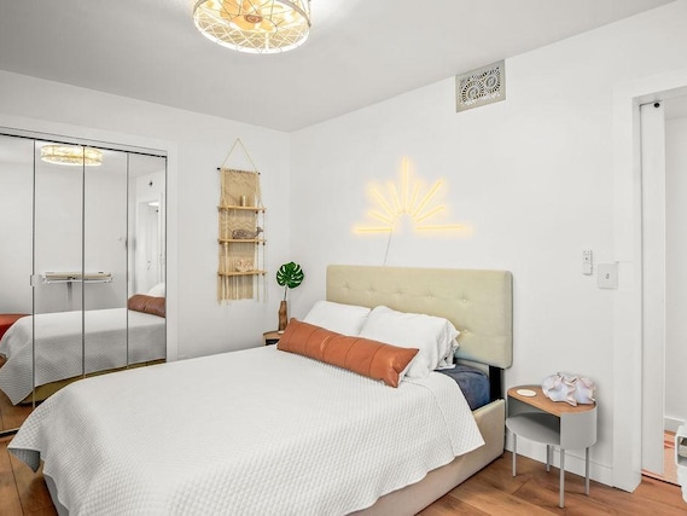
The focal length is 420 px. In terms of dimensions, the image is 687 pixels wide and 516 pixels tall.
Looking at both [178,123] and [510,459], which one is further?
[178,123]

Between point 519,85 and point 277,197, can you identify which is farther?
point 277,197

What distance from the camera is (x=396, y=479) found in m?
1.91

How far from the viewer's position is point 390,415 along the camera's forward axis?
2.00 m

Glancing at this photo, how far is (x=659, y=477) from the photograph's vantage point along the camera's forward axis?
2284 mm

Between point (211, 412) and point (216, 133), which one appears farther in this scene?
point (216, 133)

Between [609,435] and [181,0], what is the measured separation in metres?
3.14

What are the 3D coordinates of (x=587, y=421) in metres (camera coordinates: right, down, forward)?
(1.23, 0.82, 2.11)

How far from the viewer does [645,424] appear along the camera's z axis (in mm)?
2260

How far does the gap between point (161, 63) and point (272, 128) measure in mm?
1586

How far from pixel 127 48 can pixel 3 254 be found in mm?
1627

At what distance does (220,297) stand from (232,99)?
1741 mm

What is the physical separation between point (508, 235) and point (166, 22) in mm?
2311

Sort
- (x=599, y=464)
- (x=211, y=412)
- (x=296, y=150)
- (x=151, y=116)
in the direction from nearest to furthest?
(x=211, y=412)
(x=599, y=464)
(x=151, y=116)
(x=296, y=150)

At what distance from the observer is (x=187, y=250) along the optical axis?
372cm

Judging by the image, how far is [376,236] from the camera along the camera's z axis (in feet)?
11.6

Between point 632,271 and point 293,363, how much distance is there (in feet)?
6.64

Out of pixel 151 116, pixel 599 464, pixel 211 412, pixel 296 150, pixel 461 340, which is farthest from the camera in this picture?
pixel 296 150

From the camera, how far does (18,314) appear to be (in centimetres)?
297

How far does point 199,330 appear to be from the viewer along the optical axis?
3805mm

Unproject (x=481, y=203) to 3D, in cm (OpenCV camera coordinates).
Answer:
(92, -36, 281)

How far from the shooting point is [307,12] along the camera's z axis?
6.23 feet

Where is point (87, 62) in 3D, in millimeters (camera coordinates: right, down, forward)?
(-1637, -1252, 2715)
